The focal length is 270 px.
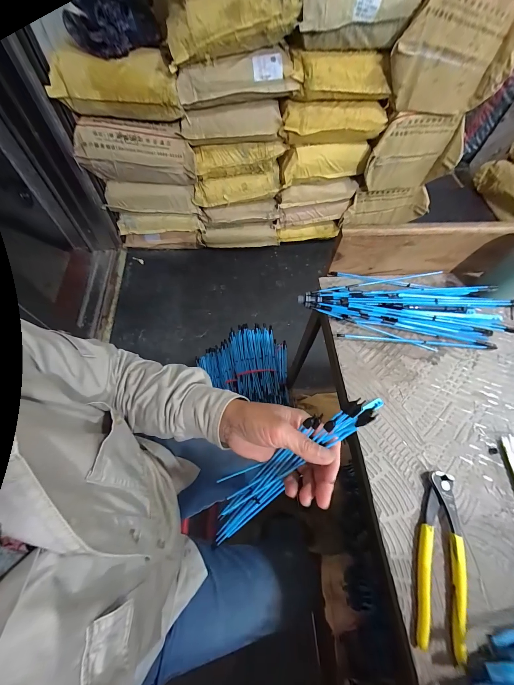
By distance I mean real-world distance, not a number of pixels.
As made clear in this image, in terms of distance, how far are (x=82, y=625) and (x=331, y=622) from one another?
2.847 feet

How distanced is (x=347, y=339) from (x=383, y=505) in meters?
0.226

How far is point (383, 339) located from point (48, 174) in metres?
1.426

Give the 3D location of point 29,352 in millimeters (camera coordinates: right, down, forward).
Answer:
(-187, 8, 219)

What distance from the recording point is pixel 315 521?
807 millimetres

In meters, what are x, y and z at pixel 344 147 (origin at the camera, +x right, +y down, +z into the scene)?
(0.377, -0.841, 1.147)

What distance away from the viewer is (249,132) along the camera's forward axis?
3.706 ft

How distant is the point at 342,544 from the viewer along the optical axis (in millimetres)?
743

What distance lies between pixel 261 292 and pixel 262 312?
0.119 metres

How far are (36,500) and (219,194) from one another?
1.332 m

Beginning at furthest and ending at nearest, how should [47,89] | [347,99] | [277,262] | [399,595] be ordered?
1. [277,262]
2. [347,99]
3. [47,89]
4. [399,595]

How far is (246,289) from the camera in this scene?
4.615ft

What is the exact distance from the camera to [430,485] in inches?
13.00

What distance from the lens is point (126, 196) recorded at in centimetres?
119.5

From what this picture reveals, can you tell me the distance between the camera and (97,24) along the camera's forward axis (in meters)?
0.814

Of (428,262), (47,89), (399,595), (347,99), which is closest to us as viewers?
(399,595)

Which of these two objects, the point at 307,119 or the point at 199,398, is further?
the point at 307,119

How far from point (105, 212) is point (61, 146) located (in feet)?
0.896

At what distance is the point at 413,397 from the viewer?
0.385 meters

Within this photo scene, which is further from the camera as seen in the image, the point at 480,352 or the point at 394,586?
the point at 480,352

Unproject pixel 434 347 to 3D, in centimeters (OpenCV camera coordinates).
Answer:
(28.2, 0.8, 42.4)

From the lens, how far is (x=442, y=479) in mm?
326

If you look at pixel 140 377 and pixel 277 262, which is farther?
pixel 277 262
